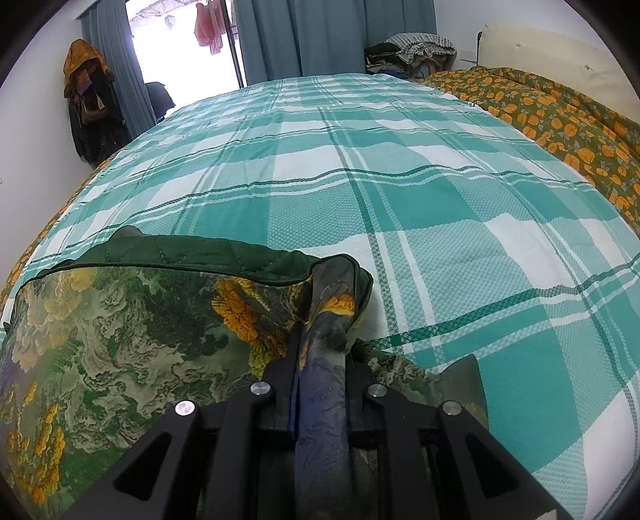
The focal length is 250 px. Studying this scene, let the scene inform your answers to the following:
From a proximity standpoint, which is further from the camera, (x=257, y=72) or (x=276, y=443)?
(x=257, y=72)

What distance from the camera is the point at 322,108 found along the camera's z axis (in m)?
0.51

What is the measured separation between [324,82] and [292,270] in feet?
3.84

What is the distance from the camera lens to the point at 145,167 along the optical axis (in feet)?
1.33

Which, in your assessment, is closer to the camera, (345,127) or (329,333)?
(329,333)

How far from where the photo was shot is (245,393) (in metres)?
0.07

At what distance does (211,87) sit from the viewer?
5.705 feet

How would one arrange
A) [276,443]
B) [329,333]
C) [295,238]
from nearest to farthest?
1. [276,443]
2. [329,333]
3. [295,238]

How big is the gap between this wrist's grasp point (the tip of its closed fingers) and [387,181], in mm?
205

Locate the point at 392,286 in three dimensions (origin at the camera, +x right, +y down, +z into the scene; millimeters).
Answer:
(54, 7, 162)

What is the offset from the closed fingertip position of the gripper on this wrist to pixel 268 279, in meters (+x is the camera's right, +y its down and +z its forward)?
(-0.026, -0.035, 0.004)

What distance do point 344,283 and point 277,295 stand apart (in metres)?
0.04

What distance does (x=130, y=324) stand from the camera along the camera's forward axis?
0.373 feet

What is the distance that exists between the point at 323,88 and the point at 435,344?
996 millimetres

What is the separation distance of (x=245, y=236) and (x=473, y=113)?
72.6cm

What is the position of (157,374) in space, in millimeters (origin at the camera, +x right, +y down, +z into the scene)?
(-84, 53, 103)

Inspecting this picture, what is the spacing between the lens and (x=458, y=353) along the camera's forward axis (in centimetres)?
12.4

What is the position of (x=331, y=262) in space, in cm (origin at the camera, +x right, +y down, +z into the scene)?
(0.9, -0.7, 12.6)

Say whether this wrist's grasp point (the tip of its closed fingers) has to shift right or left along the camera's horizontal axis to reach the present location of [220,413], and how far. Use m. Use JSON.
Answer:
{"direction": "left", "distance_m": 0.031}

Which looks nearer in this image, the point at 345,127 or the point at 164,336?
the point at 164,336

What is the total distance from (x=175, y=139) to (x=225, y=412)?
28.14 inches

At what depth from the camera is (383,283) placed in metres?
0.16

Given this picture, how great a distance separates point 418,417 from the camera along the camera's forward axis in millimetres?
62

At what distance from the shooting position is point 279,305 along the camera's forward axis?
12.6cm

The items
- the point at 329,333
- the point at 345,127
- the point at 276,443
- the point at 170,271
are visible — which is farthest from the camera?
the point at 345,127

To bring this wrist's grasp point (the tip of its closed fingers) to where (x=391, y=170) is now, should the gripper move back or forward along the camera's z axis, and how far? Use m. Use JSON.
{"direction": "forward", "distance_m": 0.139}

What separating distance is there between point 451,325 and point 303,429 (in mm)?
117
